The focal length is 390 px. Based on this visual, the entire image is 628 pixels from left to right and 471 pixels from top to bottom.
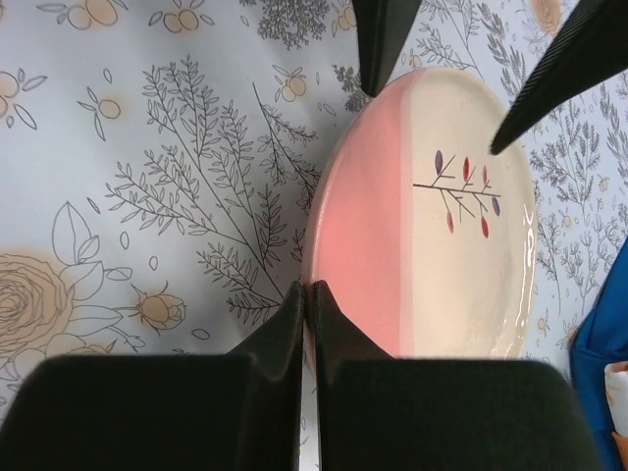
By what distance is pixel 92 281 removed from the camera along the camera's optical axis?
161mm

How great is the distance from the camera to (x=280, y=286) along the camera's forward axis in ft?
0.65

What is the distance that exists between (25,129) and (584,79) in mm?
190

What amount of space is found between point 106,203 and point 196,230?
3.9 centimetres

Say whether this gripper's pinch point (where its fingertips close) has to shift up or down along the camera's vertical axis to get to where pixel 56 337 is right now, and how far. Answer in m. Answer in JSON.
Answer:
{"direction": "down", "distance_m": 0.020}

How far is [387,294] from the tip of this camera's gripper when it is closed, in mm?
51

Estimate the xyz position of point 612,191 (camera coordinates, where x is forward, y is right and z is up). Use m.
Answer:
(0.352, 0.276, 0.044)

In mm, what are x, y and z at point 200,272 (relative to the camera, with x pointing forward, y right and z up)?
(181, -53, -15)

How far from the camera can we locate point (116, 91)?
0.549 ft

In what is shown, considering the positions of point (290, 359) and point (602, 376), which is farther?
point (602, 376)

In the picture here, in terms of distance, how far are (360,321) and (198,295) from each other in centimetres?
7.6

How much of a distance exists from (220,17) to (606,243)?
0.36 metres

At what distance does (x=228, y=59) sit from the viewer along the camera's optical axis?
0.626ft

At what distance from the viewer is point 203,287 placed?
0.18m

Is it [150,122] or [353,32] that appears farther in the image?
[353,32]

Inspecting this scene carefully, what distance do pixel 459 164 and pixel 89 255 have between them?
194 millimetres

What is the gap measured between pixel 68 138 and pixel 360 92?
15.3 cm

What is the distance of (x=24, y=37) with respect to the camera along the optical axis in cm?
15.3

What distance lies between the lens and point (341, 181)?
163 millimetres

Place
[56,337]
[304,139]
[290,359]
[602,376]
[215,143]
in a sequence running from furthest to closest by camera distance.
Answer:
[602,376], [304,139], [215,143], [56,337], [290,359]

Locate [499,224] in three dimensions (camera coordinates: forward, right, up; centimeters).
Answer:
(24.8, 12.0, 1.0)

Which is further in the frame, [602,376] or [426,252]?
[602,376]

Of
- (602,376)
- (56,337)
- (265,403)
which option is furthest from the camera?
(602,376)

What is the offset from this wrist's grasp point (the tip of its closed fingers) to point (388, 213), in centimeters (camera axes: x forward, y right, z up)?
(3.5, 3.7, 3.2)

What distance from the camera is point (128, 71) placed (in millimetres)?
170

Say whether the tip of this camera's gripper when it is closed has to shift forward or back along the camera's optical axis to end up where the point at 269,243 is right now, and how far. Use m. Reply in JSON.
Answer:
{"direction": "forward", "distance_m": 0.048}

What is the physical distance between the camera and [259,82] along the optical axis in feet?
0.65
